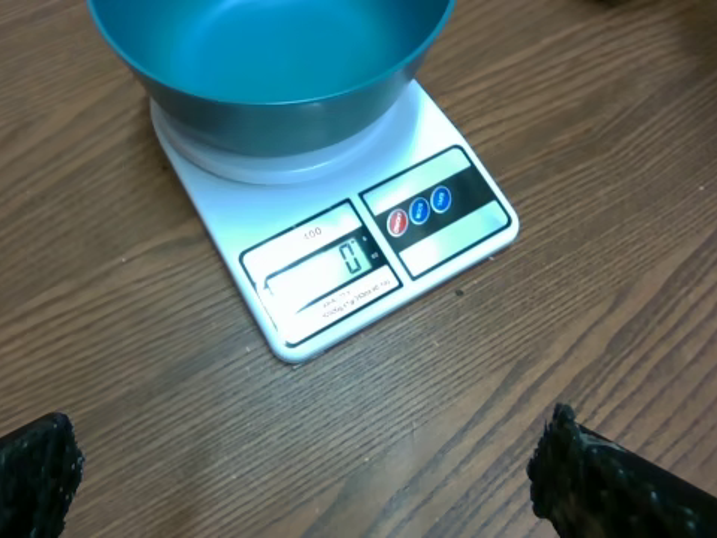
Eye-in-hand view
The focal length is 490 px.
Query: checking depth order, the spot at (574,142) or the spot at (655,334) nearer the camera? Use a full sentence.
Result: Comparing the spot at (574,142) and the spot at (655,334), the smaller distance from the camera belongs to the spot at (655,334).
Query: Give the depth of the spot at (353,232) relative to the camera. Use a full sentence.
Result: Seen from the camera, the spot at (353,232) lies at a depth of 26.0 centimetres.
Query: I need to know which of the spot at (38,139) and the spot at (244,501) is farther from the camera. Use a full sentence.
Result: Measured from the camera, the farther of the spot at (38,139) and the spot at (244,501) is the spot at (38,139).
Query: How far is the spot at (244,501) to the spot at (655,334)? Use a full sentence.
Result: The 3D distance between the spot at (244,501) and the spot at (655,334) comes to 23.2 centimetres.
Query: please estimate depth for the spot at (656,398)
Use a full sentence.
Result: The camera's distance to the spot at (656,398) comes out to 26.3 centimetres.
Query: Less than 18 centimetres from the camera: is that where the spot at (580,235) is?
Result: No.
